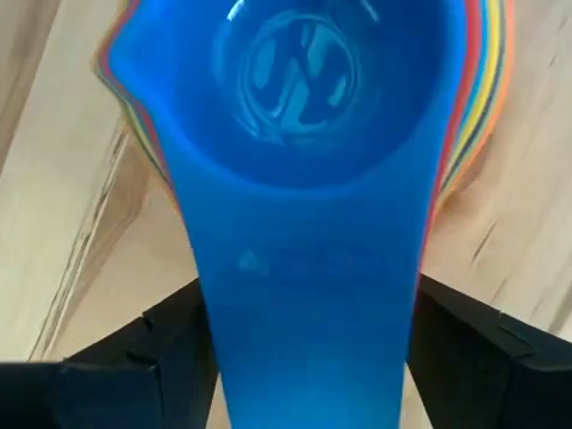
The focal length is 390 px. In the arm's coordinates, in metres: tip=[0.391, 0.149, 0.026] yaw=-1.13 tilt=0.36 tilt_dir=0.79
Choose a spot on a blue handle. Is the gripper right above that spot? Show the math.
Blue handle: at (304, 274)
Going straight down, the gripper lands at: (313, 281)
Offset right in the picture ≈ 0.000 m
Offset up in the picture ≈ 0.009 m
Picture right, in the arm's axes = (cos(yaw), sin(yaw)) = (cos(-1.13), sin(-1.13)) = (0.427, -0.904)
Picture up, in the arm's axes = (-sin(yaw), cos(yaw)) = (0.904, 0.427)
Move = offset right * picture right + offset up * picture up = 0.000 * (0.427, -0.904) + 0.009 * (0.904, 0.427) = (0.008, 0.004) m
Target = tip + move = (0.391, 0.149) + (0.008, 0.004) = (0.399, 0.153) m
Distance to move = sqrt(0.008^2 + 0.004^2) = 0.009 m
Lined up (within 0.02 m)? 0.009 < 0.02, so yes
